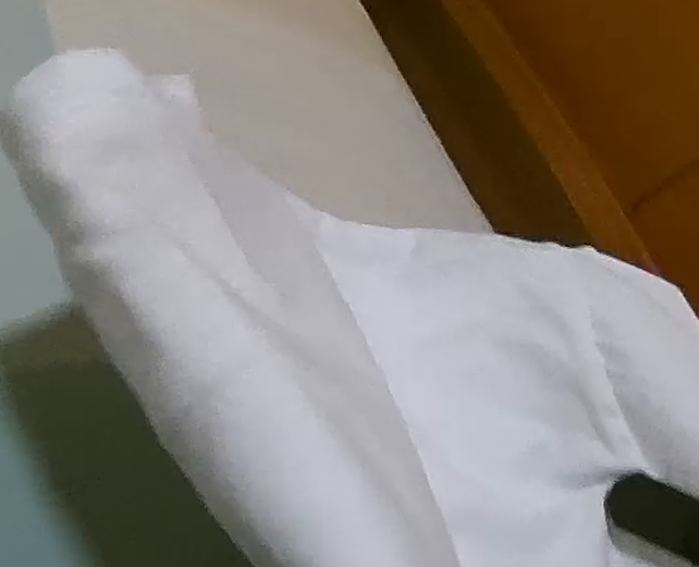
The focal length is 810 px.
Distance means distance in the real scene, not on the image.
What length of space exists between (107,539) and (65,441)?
28 mm

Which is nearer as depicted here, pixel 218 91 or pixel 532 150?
pixel 218 91

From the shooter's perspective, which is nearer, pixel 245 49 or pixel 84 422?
pixel 84 422

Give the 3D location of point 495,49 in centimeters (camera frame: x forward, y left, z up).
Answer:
(56.2, -9.8, 17.0)

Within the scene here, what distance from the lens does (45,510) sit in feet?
0.595

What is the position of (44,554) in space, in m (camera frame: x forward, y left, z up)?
(0.173, 0.073, -0.059)

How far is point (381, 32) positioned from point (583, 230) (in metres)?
0.234

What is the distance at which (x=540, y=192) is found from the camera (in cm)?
53.8

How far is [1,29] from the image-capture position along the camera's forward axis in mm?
278

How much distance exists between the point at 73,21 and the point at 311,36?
20.3 centimetres

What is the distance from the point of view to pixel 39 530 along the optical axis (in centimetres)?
17.6

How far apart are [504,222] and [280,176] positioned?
23.6cm

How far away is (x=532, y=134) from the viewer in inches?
21.10

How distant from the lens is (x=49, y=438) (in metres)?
0.196

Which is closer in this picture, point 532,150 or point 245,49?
point 245,49

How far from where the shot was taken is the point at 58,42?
0.985 feet

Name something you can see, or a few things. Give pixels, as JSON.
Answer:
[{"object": "white cloth", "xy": [287, 379]}]

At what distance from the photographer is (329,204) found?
0.379 metres
